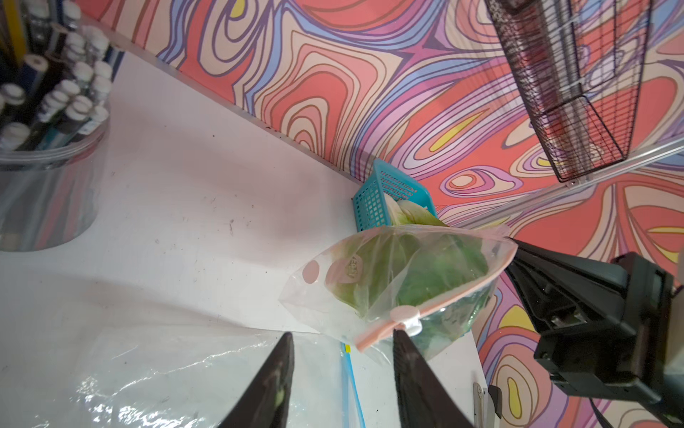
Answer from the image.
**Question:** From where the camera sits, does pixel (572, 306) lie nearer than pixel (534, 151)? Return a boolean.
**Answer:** True

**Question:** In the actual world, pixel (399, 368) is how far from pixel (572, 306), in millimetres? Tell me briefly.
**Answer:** 196 mm

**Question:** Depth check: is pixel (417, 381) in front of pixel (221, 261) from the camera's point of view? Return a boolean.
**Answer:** True

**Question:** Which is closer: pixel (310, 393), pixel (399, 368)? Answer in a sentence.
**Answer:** That would be pixel (399, 368).

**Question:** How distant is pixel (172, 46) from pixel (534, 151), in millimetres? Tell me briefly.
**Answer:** ~834 mm

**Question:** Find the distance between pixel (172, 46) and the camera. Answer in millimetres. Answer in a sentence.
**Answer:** Pixel (172, 46) sits about 372 mm away.

